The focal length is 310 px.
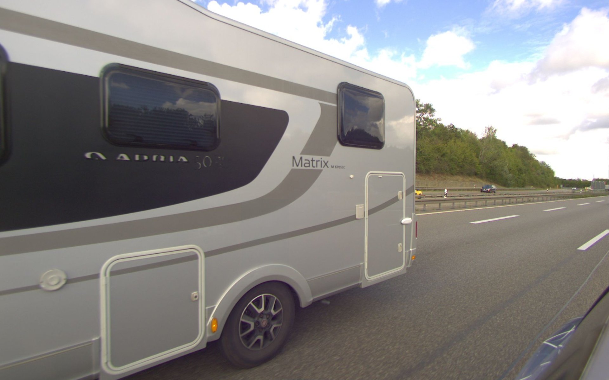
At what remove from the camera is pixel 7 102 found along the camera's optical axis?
1620mm

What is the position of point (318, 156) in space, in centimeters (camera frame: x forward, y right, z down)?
(297, 18, -27)

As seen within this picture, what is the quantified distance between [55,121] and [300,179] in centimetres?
176

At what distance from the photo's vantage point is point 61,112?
5.82ft

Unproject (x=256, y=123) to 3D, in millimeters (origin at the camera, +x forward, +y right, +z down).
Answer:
(2580, -360, -492)

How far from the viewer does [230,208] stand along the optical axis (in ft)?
7.73

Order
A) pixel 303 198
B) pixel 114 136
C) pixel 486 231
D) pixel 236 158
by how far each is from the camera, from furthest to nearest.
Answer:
pixel 486 231, pixel 303 198, pixel 236 158, pixel 114 136

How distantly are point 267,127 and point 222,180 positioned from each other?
0.62 metres

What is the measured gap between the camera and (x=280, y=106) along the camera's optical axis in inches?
106

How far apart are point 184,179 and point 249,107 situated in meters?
0.81

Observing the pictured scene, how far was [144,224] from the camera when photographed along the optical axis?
1.95m

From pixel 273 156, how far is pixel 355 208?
1119 millimetres

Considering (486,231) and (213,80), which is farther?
(486,231)

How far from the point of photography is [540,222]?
505 inches

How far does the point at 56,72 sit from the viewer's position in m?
1.74

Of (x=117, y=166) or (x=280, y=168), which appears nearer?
(x=117, y=166)

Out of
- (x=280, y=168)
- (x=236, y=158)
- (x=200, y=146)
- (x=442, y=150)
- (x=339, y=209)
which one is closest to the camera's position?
(x=200, y=146)

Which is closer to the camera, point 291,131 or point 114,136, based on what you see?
point 114,136

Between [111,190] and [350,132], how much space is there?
7.19 feet

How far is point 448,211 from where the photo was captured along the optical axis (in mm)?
18174

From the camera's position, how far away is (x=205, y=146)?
2.24 meters

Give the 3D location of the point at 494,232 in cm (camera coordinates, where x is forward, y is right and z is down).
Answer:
(997, 613, 140)

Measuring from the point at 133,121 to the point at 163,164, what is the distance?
0.31 m
